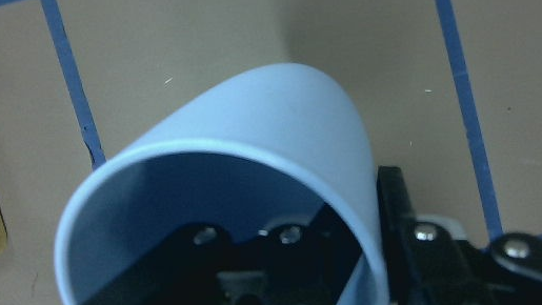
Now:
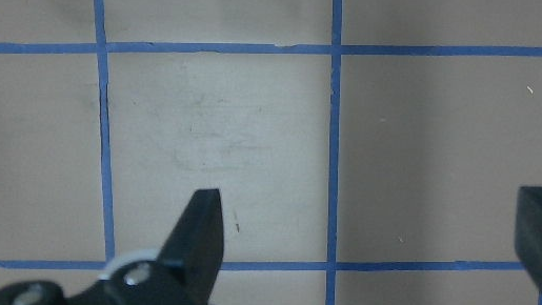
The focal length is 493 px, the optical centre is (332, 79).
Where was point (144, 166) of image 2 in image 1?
out of view
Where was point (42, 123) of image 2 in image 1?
out of view
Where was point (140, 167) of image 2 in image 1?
out of view
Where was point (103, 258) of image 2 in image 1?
out of view
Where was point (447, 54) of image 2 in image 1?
out of view
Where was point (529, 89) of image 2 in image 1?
out of view
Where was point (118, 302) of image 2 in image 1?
on the gripper
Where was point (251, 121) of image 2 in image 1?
out of view
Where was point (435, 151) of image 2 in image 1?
out of view
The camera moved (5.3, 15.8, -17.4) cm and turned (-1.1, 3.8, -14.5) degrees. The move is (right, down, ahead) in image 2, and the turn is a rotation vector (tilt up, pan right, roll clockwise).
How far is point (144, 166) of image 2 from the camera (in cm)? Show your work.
In image 1: out of view, so can't triangulate
Depth ≈ 51.8 cm
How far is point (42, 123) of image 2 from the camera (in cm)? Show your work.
In image 1: out of view, so can't triangulate
Depth ≈ 50.8 cm
